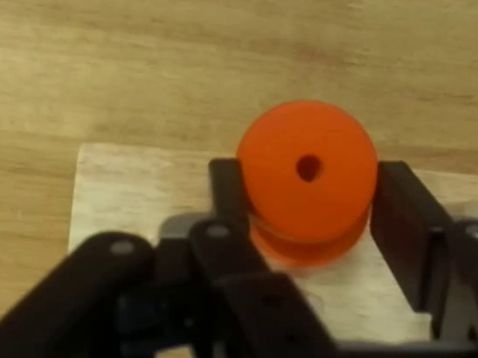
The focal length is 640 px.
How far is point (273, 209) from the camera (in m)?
0.161
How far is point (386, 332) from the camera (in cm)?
19.1
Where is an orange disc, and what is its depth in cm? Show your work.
Location: (307, 149)
Endpoints: (296, 101), (326, 262)
Size in the image = √((326 − 296)² + (262 − 101)²) = 164 px
True size ≈ 4.3 cm
Depth = focal length × true size ÷ size in the image = 640 × 4.3 ÷ 164 = 16.8 cm
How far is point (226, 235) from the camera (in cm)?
12.4
